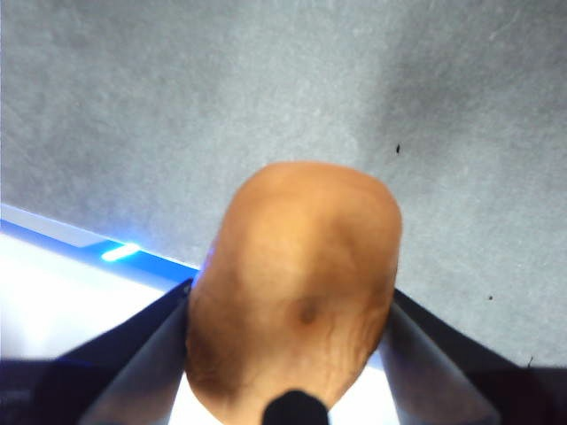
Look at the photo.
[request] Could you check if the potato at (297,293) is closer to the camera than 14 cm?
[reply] yes
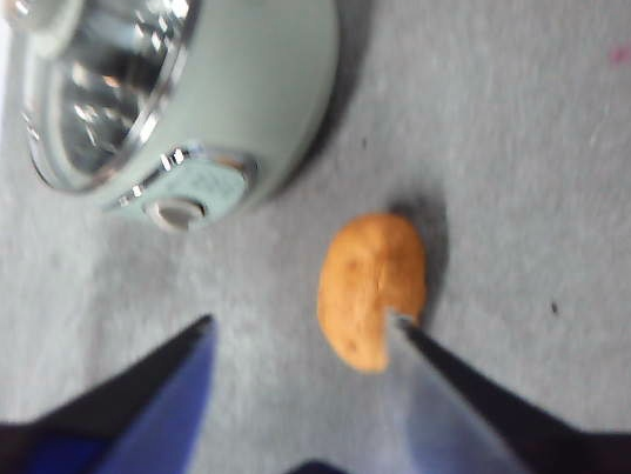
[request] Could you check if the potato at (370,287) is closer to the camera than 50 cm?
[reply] yes
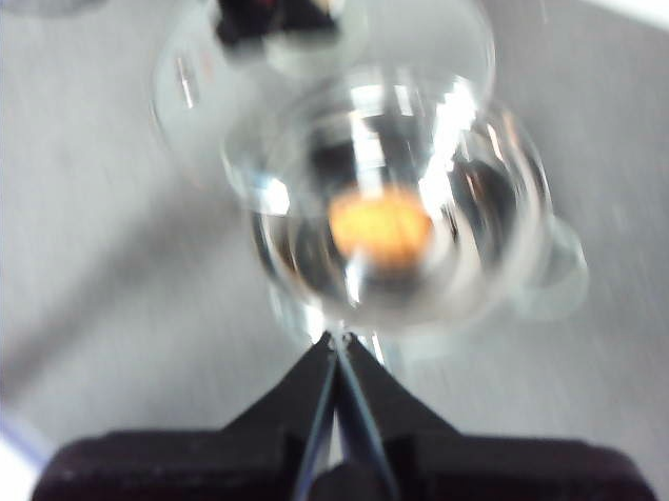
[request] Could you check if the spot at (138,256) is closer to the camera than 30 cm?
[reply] no
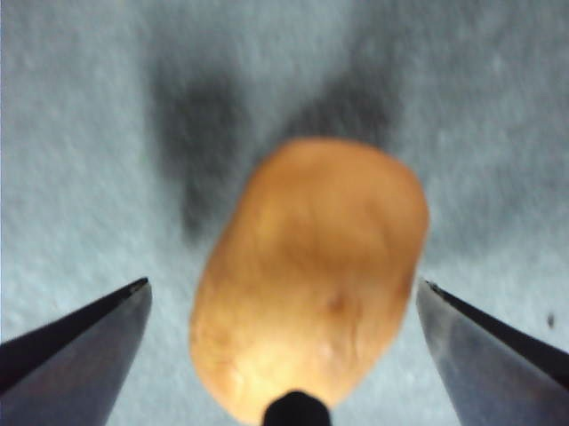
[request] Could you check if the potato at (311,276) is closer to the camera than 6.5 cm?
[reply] no
